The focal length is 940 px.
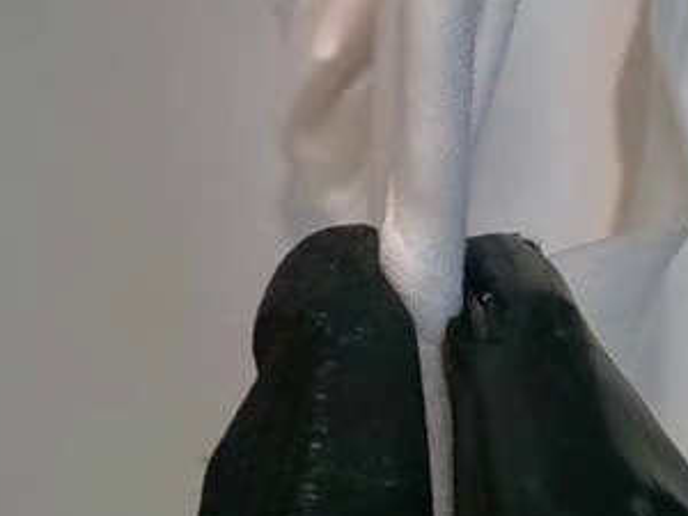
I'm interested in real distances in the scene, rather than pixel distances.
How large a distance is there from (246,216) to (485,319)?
0.277m

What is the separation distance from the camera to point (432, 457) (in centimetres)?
7.3

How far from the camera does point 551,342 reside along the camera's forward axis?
73 mm

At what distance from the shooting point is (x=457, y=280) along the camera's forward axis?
0.082 m

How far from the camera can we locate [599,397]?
6.8 cm

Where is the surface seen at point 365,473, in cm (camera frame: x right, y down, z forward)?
(0.1, 1.4, 6.2)

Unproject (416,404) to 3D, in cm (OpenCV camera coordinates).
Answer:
(0.5, 1.1, 6.9)

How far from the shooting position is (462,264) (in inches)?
3.29

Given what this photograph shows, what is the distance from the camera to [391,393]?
6.8 cm

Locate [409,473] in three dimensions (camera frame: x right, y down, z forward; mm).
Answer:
(4, 15, 64)

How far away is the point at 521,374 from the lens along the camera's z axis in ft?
0.230

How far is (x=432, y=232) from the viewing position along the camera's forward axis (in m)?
0.083

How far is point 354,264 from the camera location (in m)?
0.082
